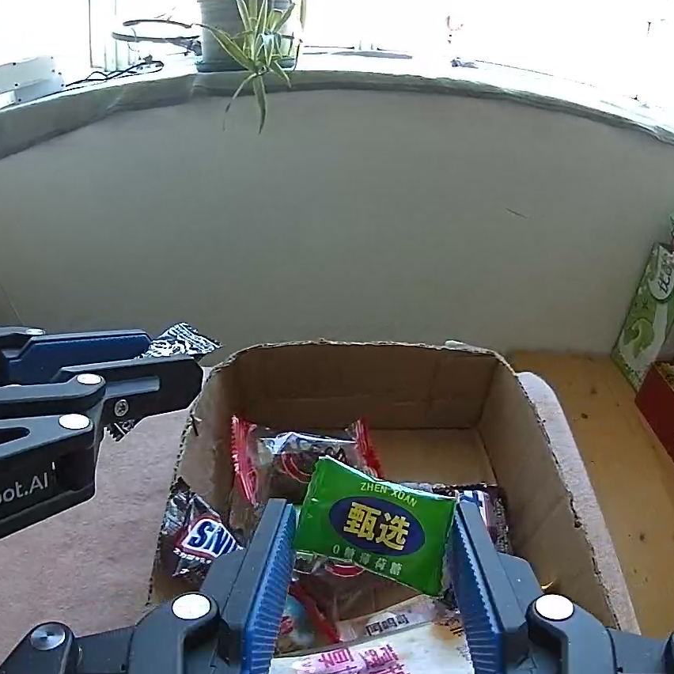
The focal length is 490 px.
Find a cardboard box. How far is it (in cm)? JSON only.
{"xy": [519, 461], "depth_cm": 25.4}
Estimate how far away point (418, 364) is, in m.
0.288
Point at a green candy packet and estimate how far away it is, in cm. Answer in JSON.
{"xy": [375, 536], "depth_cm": 11.1}
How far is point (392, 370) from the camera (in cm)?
29.1
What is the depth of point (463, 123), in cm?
57.8
